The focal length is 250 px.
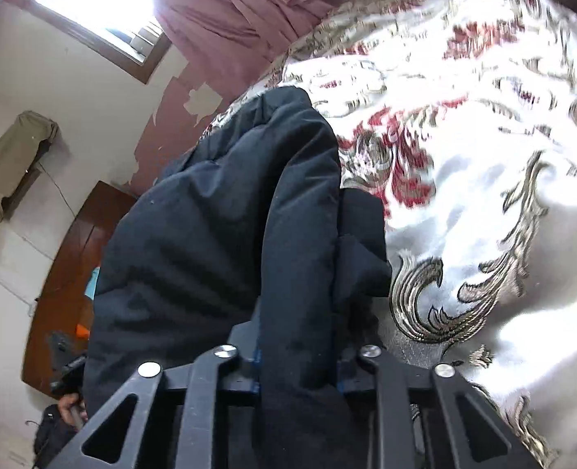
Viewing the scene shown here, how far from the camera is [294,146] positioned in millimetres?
146

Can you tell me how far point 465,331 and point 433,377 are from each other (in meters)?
0.044

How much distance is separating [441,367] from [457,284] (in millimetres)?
51

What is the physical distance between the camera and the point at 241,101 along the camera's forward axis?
2.482 feet

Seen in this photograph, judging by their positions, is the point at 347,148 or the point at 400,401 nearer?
the point at 400,401

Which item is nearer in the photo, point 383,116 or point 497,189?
point 497,189

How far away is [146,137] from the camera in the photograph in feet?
4.036

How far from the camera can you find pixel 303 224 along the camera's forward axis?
11.3 cm

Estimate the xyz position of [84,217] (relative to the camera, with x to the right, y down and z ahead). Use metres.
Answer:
(-1.332, -0.118, 1.251)

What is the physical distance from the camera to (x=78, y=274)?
1103 mm

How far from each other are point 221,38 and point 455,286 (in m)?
1.079

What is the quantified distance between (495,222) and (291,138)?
0.407 ft

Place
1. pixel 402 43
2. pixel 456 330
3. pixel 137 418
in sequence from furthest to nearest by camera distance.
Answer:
pixel 402 43 → pixel 456 330 → pixel 137 418

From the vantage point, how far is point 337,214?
12.0 cm

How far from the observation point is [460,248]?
10.8 cm

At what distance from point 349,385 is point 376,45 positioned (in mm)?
523

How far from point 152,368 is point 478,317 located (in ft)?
0.439

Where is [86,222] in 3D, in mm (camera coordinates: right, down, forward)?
(-1314, -88, 1253)

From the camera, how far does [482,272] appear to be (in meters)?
0.092

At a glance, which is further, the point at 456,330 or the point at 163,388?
the point at 456,330

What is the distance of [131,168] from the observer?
4.619ft

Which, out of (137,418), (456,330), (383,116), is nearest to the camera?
(137,418)

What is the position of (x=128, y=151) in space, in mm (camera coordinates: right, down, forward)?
(-1005, -525, 1302)
